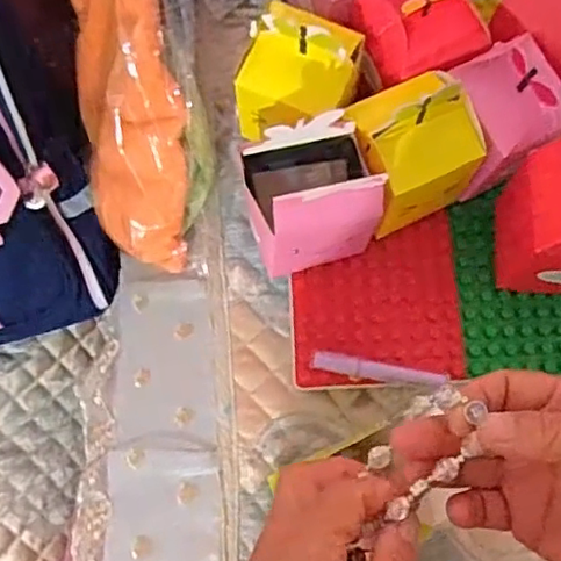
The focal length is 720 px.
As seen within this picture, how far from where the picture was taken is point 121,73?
0.584 meters

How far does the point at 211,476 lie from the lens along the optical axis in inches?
22.49

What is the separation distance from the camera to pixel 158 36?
576 millimetres

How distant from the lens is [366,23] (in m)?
0.597

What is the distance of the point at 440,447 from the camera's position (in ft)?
1.018

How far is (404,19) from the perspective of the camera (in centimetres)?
57.9

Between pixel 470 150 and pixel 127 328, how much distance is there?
1.112 feet

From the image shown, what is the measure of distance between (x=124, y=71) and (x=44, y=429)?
0.428m

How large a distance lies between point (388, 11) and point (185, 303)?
0.294 meters

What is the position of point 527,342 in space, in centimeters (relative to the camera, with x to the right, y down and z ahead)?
(21.3, 5.3, 61.0)

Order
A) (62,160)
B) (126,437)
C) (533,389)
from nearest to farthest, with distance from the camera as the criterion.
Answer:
(533,389), (126,437), (62,160)

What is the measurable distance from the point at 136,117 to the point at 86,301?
22.4cm

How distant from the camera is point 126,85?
58.8 centimetres

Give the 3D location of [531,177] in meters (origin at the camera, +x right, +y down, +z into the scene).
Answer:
(0.194, -0.080, 0.554)

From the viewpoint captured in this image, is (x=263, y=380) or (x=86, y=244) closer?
(x=263, y=380)

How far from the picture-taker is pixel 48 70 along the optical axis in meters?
0.686

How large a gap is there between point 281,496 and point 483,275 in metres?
0.354

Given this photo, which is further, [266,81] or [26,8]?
[26,8]

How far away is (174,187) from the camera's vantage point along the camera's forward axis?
62.3cm

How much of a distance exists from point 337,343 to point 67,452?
381 mm

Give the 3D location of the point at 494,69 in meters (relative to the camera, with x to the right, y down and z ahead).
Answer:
(0.168, -0.165, 0.566)

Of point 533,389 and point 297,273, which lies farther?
point 297,273

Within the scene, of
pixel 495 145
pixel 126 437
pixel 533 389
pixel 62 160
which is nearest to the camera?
pixel 533 389
